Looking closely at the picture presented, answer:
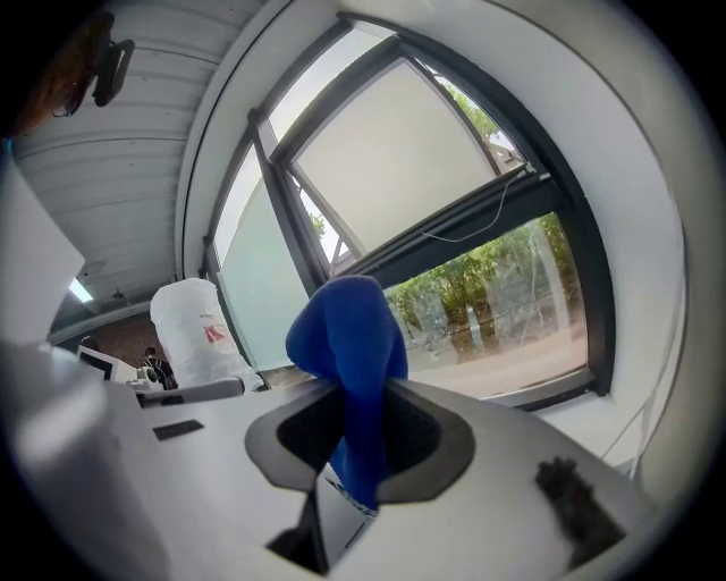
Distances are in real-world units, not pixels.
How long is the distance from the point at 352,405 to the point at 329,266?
0.699 metres

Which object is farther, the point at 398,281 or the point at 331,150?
the point at 331,150

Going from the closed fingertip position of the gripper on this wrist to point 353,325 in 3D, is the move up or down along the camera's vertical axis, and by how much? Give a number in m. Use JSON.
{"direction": "up", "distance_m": 0.034}

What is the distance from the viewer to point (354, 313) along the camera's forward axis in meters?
0.100

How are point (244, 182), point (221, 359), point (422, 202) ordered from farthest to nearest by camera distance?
point (244, 182) → point (422, 202) → point (221, 359)

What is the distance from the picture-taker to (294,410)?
6.0 centimetres

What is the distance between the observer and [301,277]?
2.399ft

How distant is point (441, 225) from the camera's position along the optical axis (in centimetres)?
43.1

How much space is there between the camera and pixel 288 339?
0.369 feet

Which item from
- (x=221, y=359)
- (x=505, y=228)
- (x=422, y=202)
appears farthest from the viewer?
(x=422, y=202)

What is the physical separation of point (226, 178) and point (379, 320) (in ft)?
6.752

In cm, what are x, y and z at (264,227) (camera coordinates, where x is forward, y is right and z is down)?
(102.1, -67.4, -43.7)

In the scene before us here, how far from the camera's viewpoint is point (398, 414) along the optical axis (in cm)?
7.5

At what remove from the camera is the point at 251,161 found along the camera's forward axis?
3.334 ft

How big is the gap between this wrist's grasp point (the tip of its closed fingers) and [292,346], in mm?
46

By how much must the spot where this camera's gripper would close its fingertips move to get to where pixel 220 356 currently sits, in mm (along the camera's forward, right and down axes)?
(350, -479, 165)

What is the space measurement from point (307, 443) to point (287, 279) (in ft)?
3.458

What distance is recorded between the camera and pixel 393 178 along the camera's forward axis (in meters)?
0.667

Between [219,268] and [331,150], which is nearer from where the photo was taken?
[331,150]

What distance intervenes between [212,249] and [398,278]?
240.6cm

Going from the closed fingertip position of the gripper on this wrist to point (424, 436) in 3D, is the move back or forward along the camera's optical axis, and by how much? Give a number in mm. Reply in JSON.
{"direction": "back", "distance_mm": 49}

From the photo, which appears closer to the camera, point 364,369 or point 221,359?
point 364,369

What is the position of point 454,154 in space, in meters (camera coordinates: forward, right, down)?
(0.533, 0.360, -0.552)

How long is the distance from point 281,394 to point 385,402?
55 millimetres

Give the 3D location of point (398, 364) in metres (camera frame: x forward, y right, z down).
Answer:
(0.104, 0.022, 0.047)

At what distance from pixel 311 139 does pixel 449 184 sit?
28.05 inches

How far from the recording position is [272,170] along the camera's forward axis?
0.726 meters
